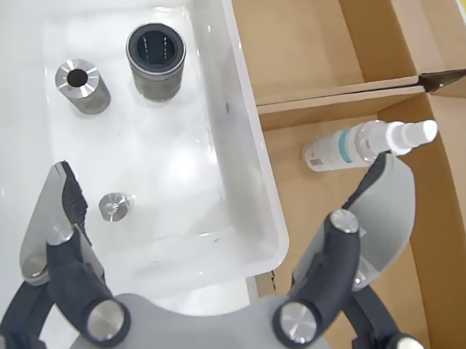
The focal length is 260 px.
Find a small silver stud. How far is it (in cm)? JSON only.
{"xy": [115, 206], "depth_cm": 21.7}
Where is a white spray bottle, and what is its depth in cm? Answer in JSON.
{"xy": [362, 142], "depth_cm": 20.8}
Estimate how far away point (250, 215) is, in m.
0.225
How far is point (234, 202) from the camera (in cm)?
26.5
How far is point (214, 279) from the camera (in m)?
0.173
